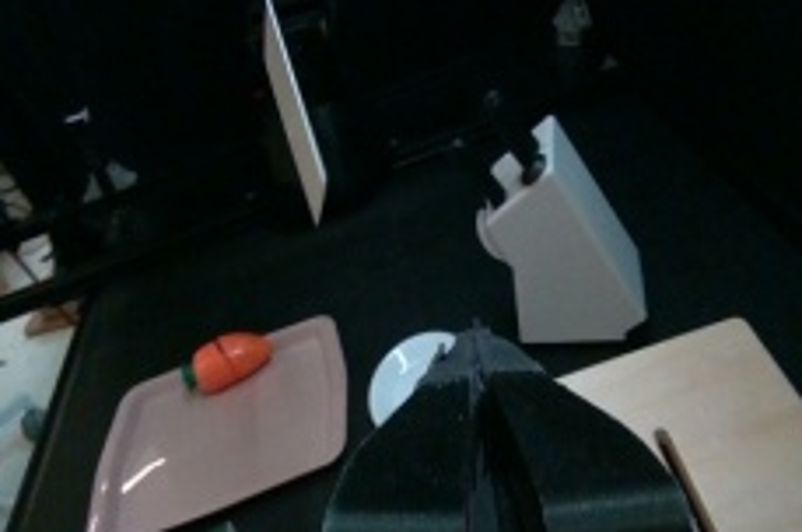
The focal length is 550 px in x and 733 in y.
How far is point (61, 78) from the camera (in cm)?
94.2
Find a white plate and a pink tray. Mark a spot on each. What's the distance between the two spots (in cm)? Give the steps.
White plate: pixel (397, 376), depth: about 49.6 cm
Pink tray: pixel (173, 456), depth: about 49.9 cm
Difference in the image plane: about 21.3 cm
Depth difference = 49.9 - 49.6 = 0.3 cm
Straight-line distance = sqrt(difference in the image plane^2 + depth difference^2) = sqrt(21.3^2 + 0.3^2) = 21.3 cm
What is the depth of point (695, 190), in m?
0.609
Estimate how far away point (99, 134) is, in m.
0.994
